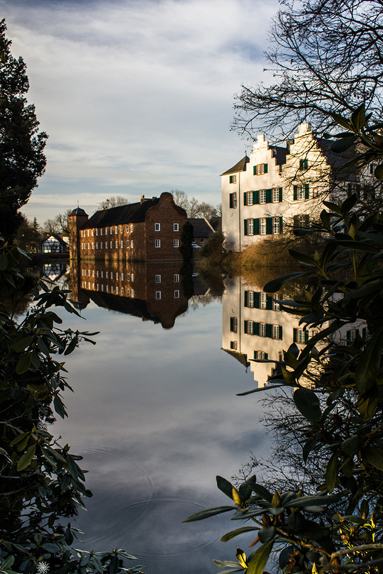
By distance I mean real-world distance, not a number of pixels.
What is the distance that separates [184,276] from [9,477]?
1216 inches

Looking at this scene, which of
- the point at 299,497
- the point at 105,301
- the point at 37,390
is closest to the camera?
the point at 299,497

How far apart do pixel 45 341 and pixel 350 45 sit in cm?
916

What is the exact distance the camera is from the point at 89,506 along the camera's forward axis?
3895 mm

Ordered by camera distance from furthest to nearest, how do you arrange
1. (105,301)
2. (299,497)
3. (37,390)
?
(105,301) > (37,390) > (299,497)

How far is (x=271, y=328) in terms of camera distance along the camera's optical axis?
12311 mm

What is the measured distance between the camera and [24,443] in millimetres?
2057

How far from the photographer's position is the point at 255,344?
1044cm

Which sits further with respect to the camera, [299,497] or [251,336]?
[251,336]

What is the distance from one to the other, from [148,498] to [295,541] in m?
3.35

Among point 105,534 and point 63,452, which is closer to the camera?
point 63,452

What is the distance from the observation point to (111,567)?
2555mm

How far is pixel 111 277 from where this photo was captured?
34.6 metres

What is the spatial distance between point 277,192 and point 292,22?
22.6 meters

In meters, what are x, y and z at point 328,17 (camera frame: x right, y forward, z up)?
(2.75, 9.10, 5.41)

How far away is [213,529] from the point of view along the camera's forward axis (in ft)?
11.7

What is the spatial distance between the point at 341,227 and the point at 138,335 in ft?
34.7

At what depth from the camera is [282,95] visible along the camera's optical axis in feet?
33.8

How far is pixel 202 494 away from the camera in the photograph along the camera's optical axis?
4052 mm

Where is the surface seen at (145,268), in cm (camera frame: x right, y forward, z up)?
(-441, 4380, 176)

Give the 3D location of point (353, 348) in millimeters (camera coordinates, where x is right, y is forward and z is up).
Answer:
(485, 1355, -183)

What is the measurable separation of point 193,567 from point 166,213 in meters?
50.5

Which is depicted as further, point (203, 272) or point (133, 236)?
point (133, 236)
